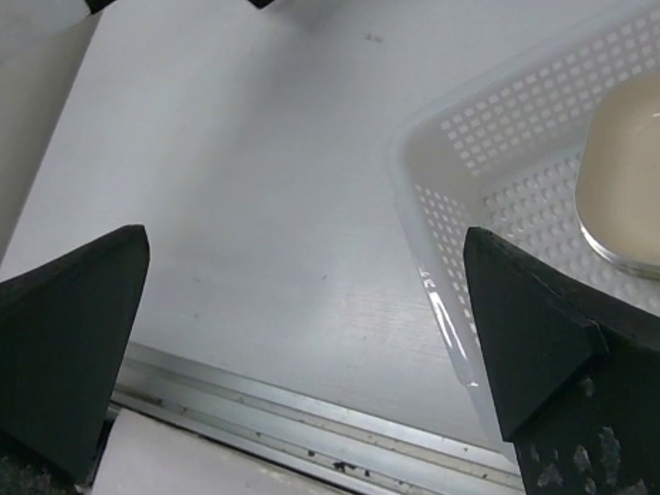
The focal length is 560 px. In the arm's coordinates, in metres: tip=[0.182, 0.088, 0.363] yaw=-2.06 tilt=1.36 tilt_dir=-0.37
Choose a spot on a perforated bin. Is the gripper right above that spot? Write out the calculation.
Perforated bin: pixel (490, 156)
Where the gripper would land: (547, 369)
Error right in the picture ≈ -0.013 m
Error up in the picture ≈ 0.169 m
Picture right, in the arm's axes = (cos(yaw), sin(yaw)) = (cos(-2.06), sin(-2.06)) = (-0.470, -0.883)
Picture up, in the arm's axes = (-sin(yaw), cos(yaw)) = (0.883, -0.470)
Move = error right × picture right + error up × picture up = -0.013 × (-0.470, -0.883) + 0.169 × (0.883, -0.470) = (0.155, -0.068) m
Goal = tip + move = (0.182, 0.088) + (0.155, -0.068) = (0.337, 0.020) m
Length of the move = √(0.155² + (-0.068)²) = 0.169 m
Lined up (within 0.02 m)? 0.169 ≥ 0.02, so no
